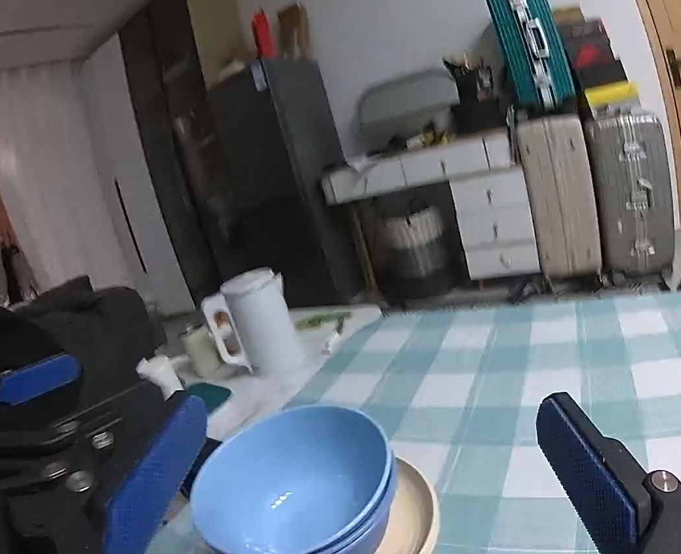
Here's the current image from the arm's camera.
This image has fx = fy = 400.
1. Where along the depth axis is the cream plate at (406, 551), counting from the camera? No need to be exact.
about 11 in
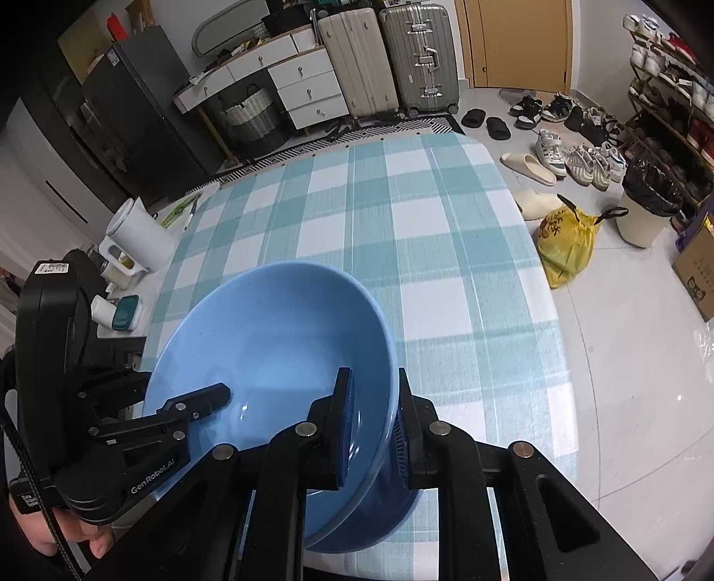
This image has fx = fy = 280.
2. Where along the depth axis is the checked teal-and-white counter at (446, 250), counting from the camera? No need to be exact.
about 13 in
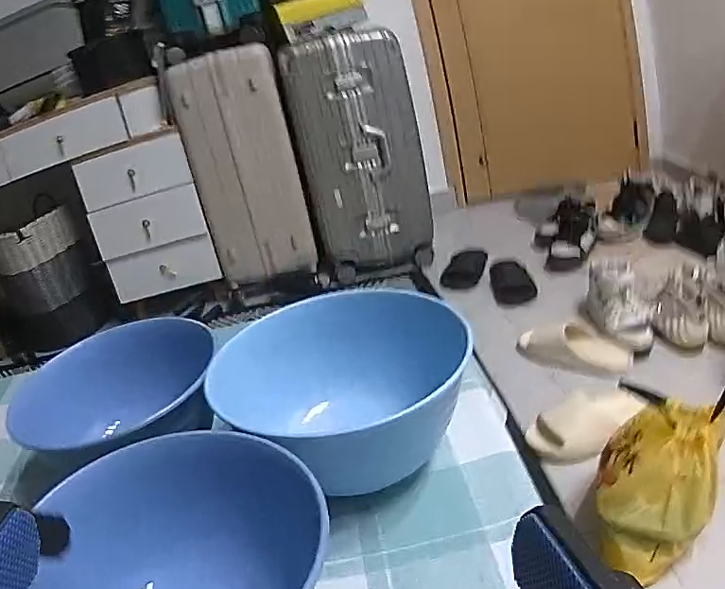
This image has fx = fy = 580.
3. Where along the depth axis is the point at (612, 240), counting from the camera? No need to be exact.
about 67 in
